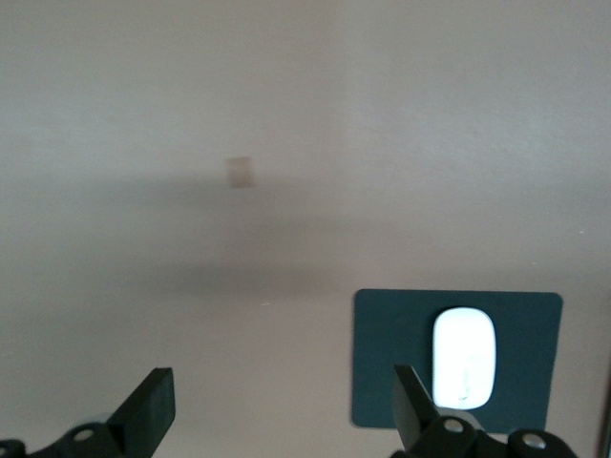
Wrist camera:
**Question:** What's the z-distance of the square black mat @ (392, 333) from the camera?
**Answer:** 38.0 cm.

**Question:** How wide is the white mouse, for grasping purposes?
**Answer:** 6.1 cm.

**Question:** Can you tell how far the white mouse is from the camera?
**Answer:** 36.1 cm.

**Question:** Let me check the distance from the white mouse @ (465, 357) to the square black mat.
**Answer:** 7.2 cm.

